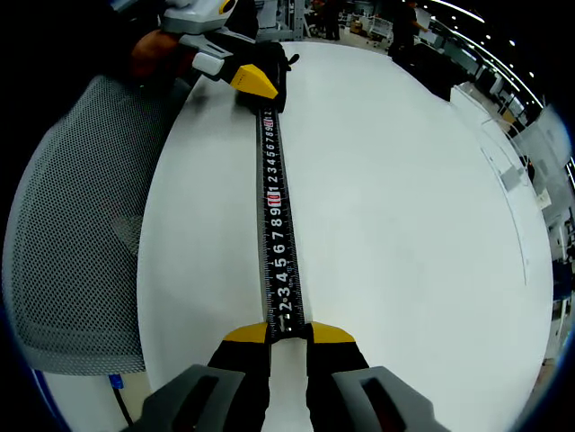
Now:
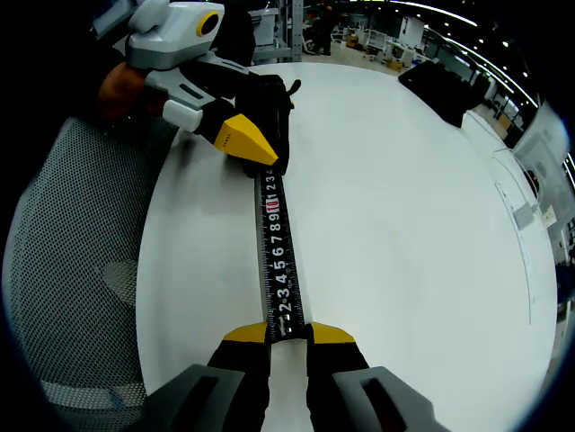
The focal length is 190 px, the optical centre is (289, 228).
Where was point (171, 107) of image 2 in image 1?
[200, 57]
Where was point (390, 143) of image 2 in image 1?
[375, 101]
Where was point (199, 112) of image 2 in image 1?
[222, 60]
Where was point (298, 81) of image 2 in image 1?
[297, 55]
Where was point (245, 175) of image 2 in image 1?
[251, 115]
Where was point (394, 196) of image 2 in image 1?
[376, 135]
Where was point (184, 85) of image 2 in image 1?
[209, 44]
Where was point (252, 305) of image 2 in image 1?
[251, 201]
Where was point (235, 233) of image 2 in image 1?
[241, 151]
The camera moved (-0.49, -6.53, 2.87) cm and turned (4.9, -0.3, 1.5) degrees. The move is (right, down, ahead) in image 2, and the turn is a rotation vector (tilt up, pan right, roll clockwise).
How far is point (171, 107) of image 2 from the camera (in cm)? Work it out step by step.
In image 1: (200, 57)
Lens distortion: too large to triangulate
Depth ≈ 9.8 cm
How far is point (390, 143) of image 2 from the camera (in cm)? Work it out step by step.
In image 1: (375, 101)
Lens distortion: too large to triangulate
Depth ≈ 21.0 cm
